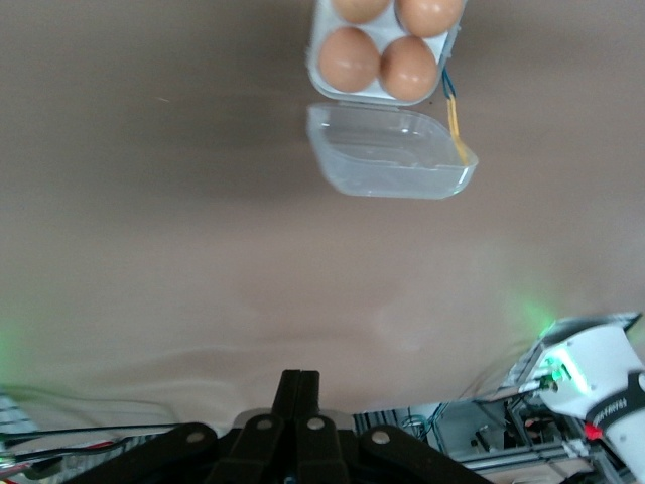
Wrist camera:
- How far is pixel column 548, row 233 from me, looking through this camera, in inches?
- 20.1 in
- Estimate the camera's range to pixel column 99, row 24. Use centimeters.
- 26.8 cm
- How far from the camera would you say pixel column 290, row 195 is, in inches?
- 15.5 in
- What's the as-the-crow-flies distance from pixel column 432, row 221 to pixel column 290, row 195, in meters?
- 0.173 m
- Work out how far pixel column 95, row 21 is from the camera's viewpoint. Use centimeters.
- 26.6 cm
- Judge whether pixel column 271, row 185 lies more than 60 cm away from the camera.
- No
